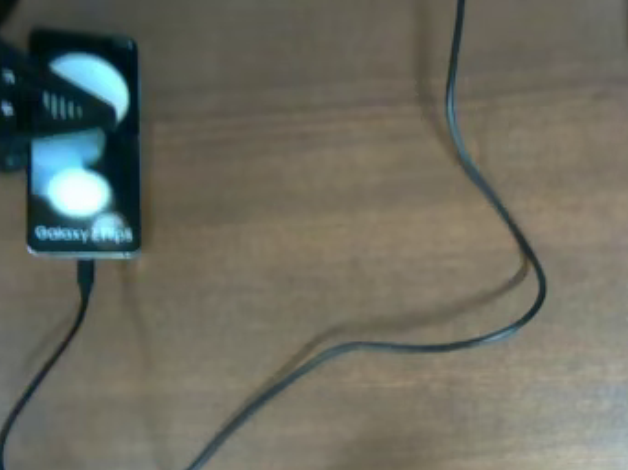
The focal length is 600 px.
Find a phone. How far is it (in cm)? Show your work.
Pixel: (83, 164)
Edge pixels: (85, 33), (85, 257)
Apparent size = 257 - 33 = 224 px
Physical size ≈ 16.2 cm
Depth = focal length * physical size / apparent size = 600 * 16.2 / 224 = 43.4 cm
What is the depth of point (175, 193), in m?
0.42
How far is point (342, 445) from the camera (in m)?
0.38
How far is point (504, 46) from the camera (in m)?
0.41
